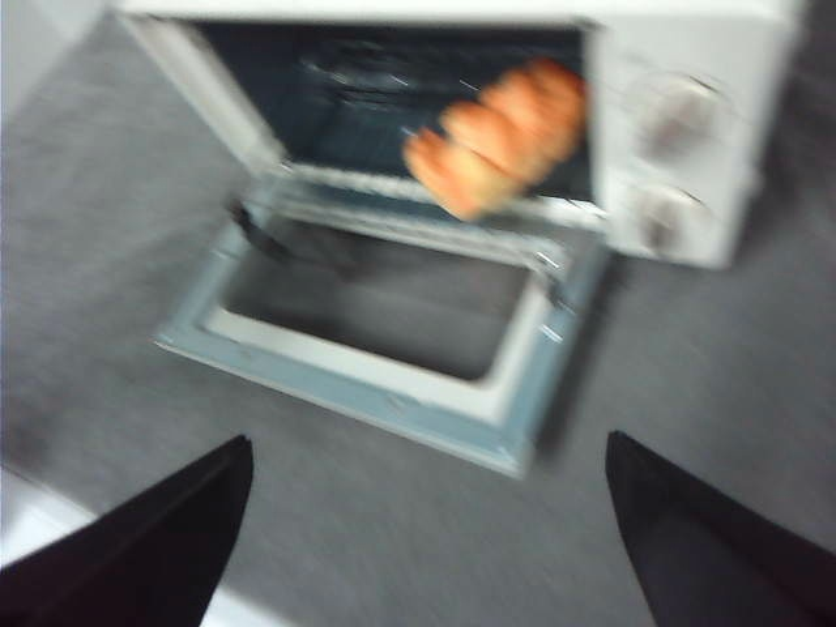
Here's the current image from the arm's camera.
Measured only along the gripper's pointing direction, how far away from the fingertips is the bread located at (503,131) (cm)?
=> Around 23.2 cm to go.
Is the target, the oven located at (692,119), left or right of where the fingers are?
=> Right, I think.
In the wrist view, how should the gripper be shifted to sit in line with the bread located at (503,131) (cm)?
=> Roughly 4.0 cm right and 4.8 cm up.
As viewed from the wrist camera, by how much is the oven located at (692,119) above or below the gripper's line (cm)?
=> 5.7 cm up.
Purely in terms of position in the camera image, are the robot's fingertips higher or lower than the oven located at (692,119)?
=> The robot's fingertips are lower in the camera image.
